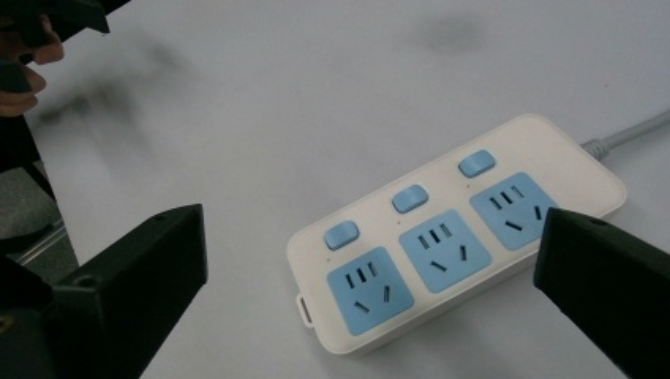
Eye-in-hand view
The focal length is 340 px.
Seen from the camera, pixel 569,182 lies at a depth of 17.1 cm.
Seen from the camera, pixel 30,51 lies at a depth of 30.3 cm.
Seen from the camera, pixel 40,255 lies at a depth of 120.1 cm.
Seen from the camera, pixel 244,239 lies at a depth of 23.7 cm.
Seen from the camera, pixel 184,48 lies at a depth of 38.1 cm.
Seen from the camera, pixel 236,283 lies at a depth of 22.1 cm.
